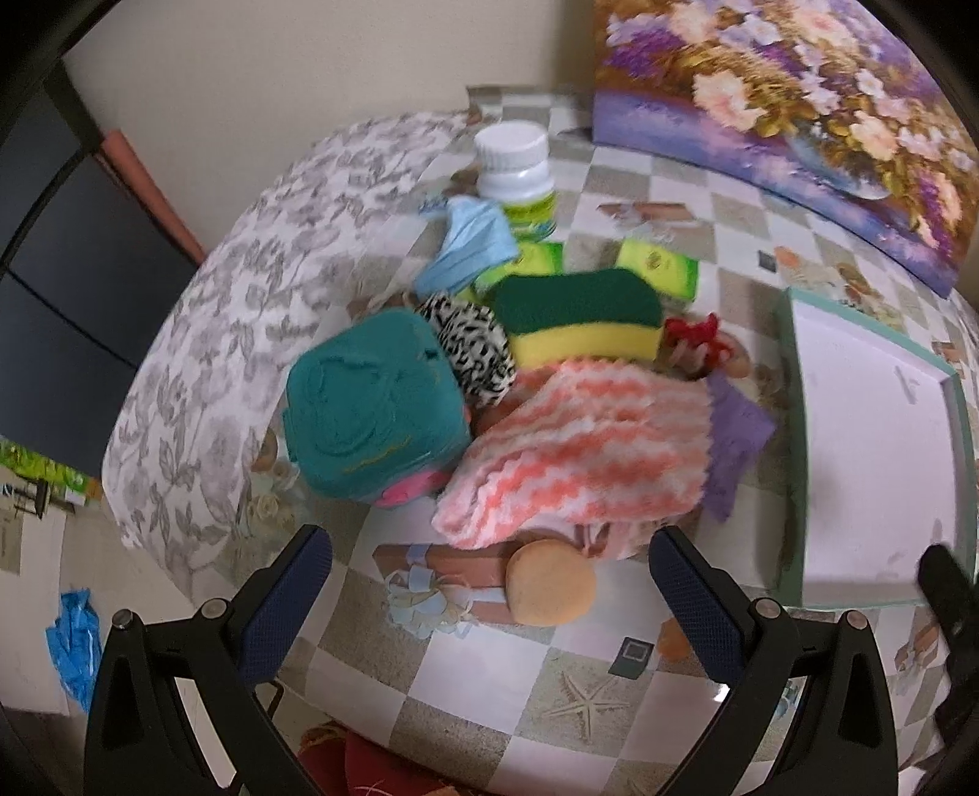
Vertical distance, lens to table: 223 millimeters
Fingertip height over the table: 90 millimeters
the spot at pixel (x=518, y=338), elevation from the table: 49 millimeters
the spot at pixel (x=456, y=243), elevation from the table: 47 millimeters
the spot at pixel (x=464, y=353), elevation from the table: 55 millimeters
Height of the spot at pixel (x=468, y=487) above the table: 51 millimeters
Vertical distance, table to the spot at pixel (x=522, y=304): 44 millimeters
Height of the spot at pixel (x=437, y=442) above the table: 79 millimeters
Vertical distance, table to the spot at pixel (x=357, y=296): 0 millimeters
